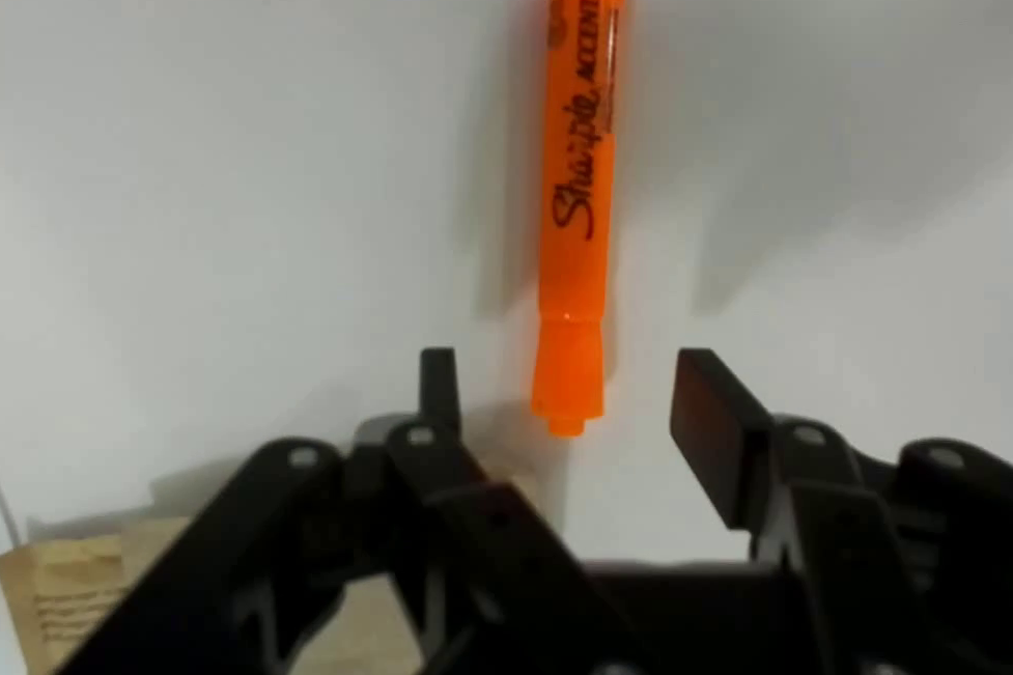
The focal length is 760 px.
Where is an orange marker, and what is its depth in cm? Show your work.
Location: (588, 128)
Edge pixels: (543, 183), (611, 186)
Span in pixels = √((611 - 543)² + (186 - 183)²) = 68 px
Actual span ≈ 1.6 cm
Distance from the camera = focal length × actual span / span in pixels = 760 × 1.6 / 68 = 17.9 cm
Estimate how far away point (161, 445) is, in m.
0.20
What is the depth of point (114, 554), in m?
0.20
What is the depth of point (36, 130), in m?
0.19
